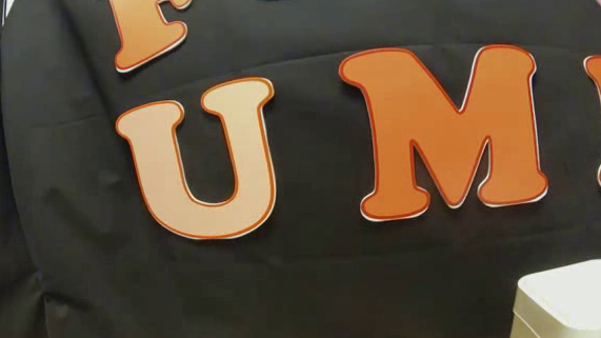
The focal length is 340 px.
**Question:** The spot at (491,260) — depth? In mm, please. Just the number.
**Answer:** 487

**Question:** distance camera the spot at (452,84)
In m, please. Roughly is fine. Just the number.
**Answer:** 0.47

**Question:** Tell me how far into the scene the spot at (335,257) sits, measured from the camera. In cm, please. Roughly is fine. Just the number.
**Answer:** 51

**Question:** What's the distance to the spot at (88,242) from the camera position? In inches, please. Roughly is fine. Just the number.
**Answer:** 21

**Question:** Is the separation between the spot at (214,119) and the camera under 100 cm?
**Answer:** Yes.

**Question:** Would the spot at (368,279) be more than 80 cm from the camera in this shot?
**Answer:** No.

